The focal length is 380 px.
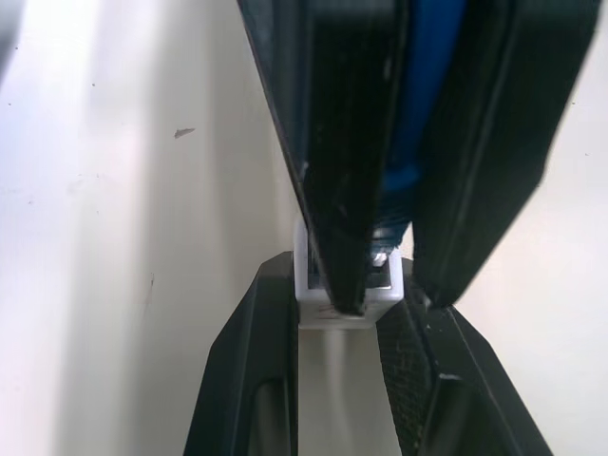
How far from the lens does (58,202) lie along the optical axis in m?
0.109

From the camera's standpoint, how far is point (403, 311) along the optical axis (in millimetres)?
71

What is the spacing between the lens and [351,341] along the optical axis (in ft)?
0.318

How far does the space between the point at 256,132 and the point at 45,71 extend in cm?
7.5

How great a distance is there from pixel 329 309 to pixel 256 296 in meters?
0.016

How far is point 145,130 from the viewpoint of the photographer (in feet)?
0.394

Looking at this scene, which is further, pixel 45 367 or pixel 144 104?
pixel 144 104

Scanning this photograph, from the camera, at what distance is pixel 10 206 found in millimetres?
108

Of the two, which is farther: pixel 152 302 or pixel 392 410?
pixel 152 302

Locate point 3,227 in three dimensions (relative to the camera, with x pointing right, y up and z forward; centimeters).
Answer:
(-8.6, 0.1, 10.6)

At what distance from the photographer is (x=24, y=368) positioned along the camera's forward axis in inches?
3.73

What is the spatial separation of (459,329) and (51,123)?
130mm

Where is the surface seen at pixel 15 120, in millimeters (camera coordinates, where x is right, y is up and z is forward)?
(-92, 35, 117)

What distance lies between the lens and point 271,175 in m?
0.117

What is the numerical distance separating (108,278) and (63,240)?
18 mm

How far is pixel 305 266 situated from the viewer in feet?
0.244

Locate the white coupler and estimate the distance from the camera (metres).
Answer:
[331, 322], 0.089 metres
